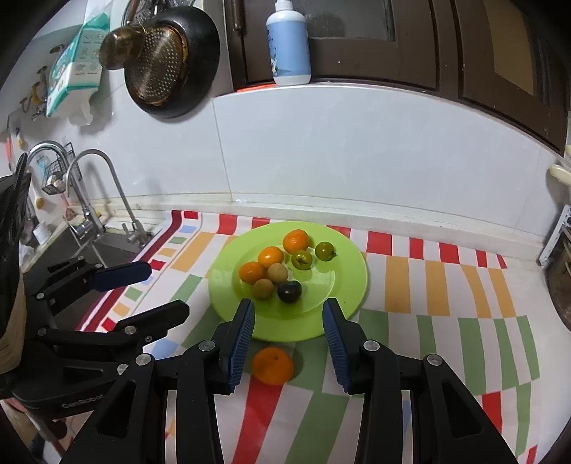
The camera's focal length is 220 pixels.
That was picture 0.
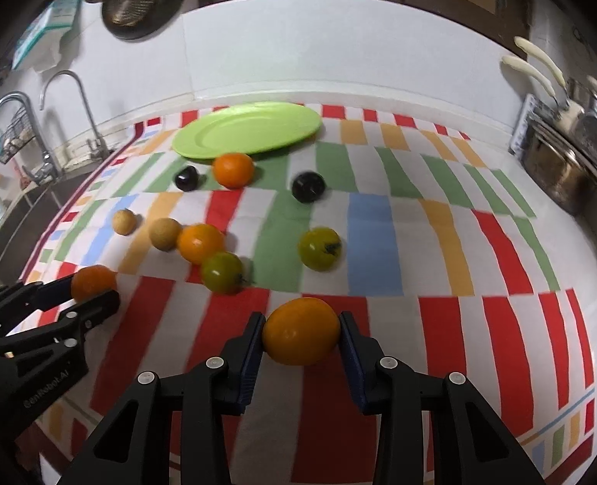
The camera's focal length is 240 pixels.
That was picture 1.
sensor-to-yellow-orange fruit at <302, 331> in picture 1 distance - 9 cm
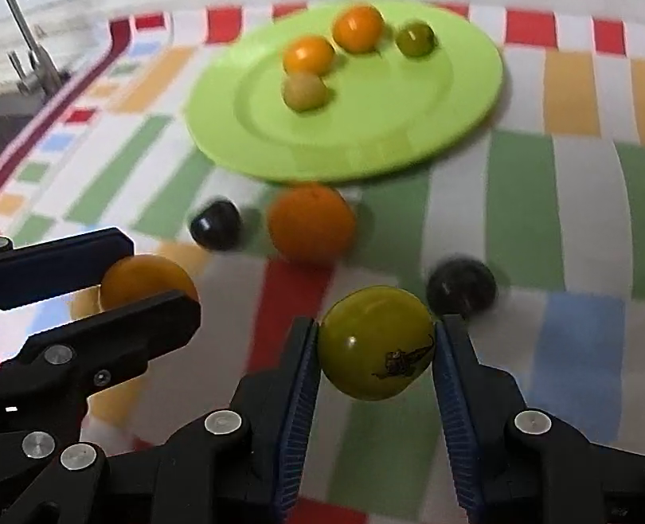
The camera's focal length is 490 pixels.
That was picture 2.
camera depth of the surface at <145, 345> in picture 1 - 12 cm
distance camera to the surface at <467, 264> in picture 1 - 16 cm
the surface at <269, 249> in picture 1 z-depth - 17 cm
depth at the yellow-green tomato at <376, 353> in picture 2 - 11 cm
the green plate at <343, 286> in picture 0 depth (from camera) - 28 cm
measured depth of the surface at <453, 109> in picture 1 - 35 cm
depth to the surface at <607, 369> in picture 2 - 18 cm
